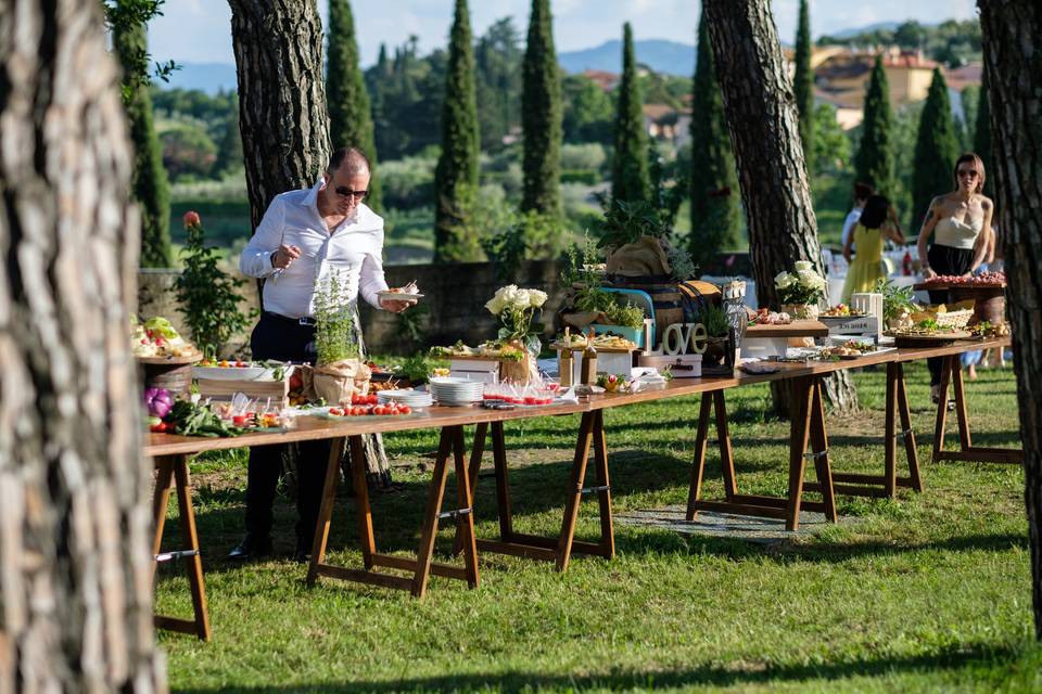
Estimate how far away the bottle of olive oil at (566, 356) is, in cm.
1019.5
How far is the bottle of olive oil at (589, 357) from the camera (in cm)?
1017.4
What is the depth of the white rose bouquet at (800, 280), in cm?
1307.4
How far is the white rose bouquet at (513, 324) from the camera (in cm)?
994.7
